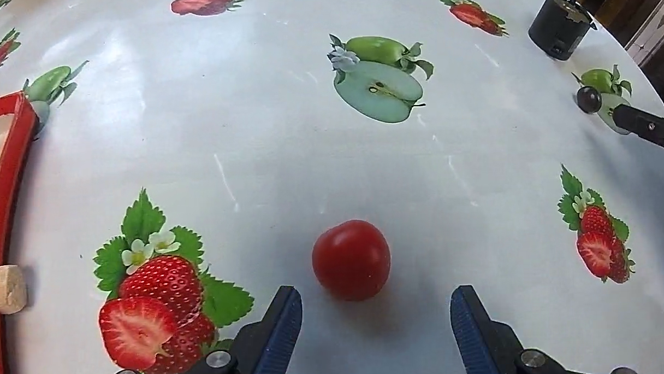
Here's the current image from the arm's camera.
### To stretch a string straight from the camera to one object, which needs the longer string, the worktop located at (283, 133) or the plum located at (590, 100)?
the plum

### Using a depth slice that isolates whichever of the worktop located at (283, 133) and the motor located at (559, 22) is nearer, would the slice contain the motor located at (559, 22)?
no

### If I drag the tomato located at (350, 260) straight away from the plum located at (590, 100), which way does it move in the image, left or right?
left

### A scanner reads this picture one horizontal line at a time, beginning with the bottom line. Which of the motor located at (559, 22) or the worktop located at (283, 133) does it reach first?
the worktop

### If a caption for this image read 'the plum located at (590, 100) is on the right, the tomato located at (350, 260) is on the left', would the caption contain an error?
no

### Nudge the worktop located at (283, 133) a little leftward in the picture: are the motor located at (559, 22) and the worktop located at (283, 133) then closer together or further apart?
further apart

